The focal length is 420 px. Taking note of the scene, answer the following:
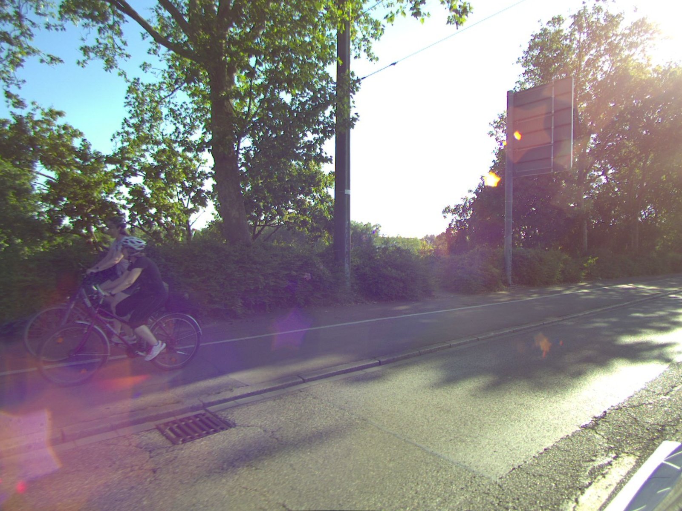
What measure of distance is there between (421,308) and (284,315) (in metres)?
3.61

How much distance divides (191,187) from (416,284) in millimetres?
10570

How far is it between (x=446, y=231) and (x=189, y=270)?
20403 mm

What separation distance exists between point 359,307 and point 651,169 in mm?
38824

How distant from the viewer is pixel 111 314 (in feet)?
15.3

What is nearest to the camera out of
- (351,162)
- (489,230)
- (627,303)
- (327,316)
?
(327,316)

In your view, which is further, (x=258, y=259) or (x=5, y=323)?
(x=258, y=259)

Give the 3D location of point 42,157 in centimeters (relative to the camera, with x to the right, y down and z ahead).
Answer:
(-790, -250, 1106)

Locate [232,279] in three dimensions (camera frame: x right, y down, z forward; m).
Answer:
(-2.23, 0.48, 8.69)

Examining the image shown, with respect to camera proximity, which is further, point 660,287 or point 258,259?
point 660,287

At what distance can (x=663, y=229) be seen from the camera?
34074 mm

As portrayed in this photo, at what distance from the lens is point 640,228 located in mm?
34193

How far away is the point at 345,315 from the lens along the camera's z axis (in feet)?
29.7

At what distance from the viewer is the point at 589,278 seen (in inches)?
878

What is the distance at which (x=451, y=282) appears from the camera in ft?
52.0

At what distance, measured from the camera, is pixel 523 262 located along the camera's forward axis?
60.5 feet

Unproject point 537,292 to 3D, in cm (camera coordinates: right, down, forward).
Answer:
(687, 124, 1493)

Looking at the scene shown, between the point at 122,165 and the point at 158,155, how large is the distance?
115 inches

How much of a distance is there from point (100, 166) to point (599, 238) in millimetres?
30945

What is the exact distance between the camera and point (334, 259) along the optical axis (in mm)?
11189

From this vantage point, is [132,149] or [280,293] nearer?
[280,293]

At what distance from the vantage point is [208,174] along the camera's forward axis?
415 inches

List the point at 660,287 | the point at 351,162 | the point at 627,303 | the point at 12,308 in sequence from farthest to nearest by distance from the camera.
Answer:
the point at 660,287
the point at 627,303
the point at 351,162
the point at 12,308
